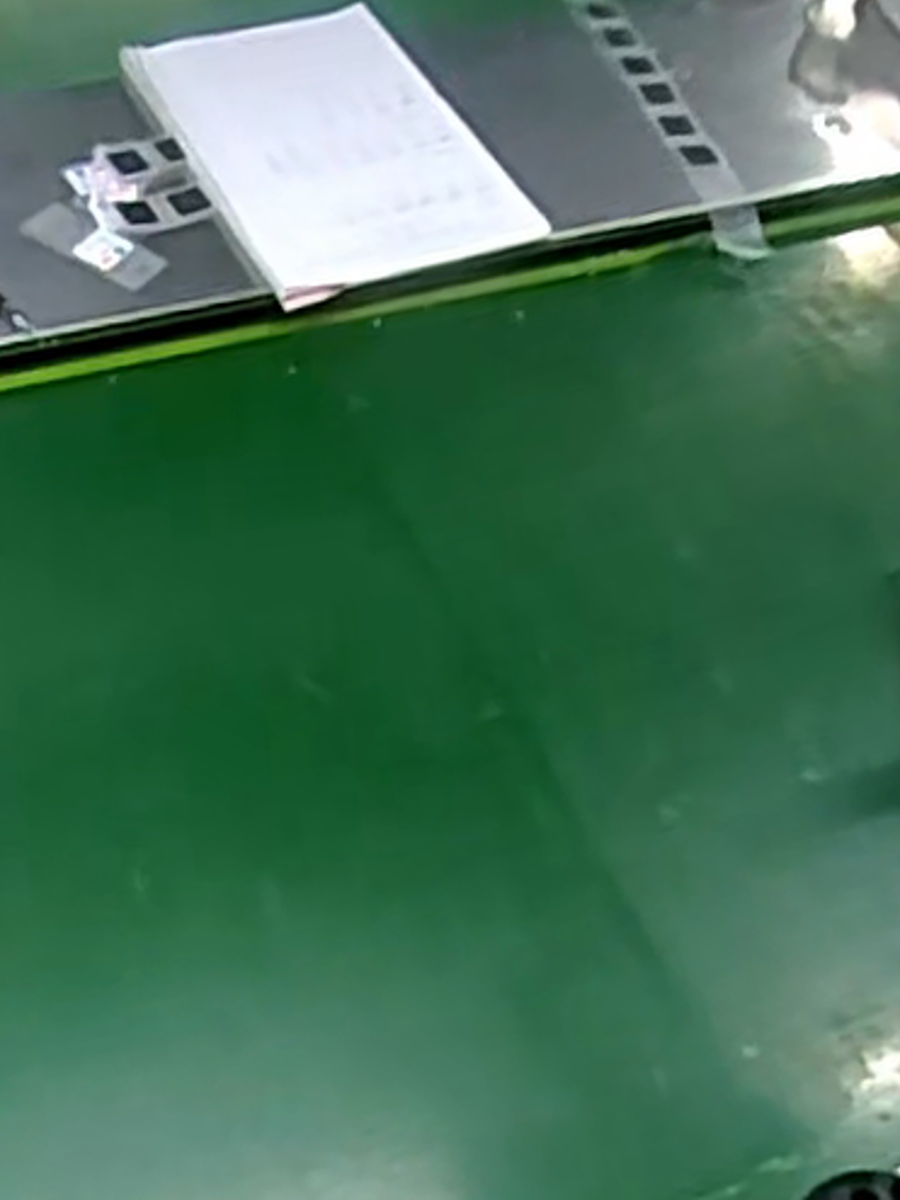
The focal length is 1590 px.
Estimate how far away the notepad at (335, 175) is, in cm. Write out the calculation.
Edge pixels: (122, 51), (548, 232)
Real size ~ 30.2 cm
Apparent size = sqrt((548 - 122)**2 + (232 - 51)**2) = 463 px
Distance = focal length * real size / apparent size = 1590 * 30.2 / 463 = 103.7 cm
